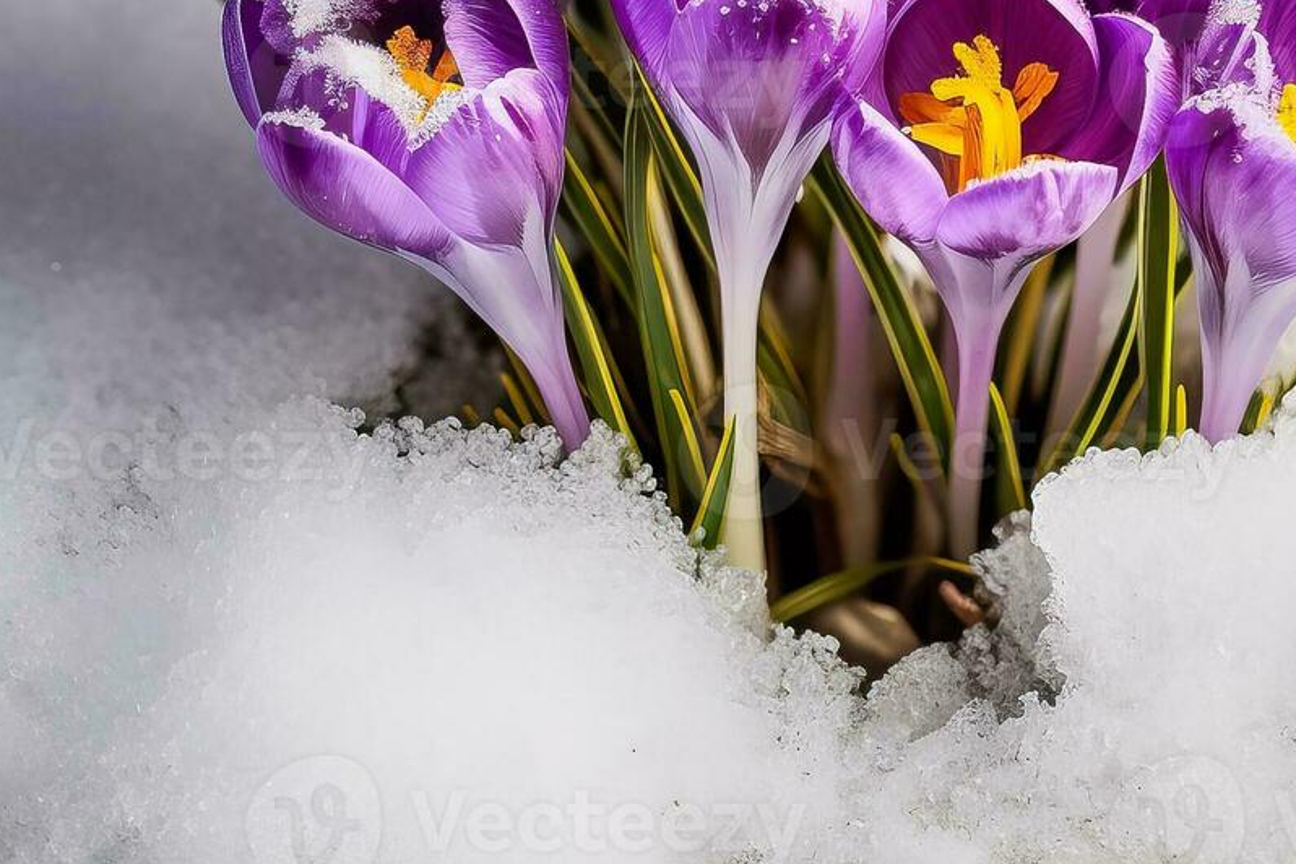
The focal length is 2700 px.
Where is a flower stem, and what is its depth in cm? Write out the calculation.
Pixel: (741, 410)
Edge pixels: (734, 260), (749, 567)
Size in the image = sqrt((749 - 734)**2 + (567 - 260)**2) = 307 px
Physical size ~ 4.1 cm
Depth = focal length * physical size / size in the image = 2700 * 4.1 / 307 = 36.1 cm
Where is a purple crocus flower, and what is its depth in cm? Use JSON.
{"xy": [741, 91], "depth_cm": 31.1}
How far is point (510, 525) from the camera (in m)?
0.377
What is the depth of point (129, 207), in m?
0.461
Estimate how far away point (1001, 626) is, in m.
0.385
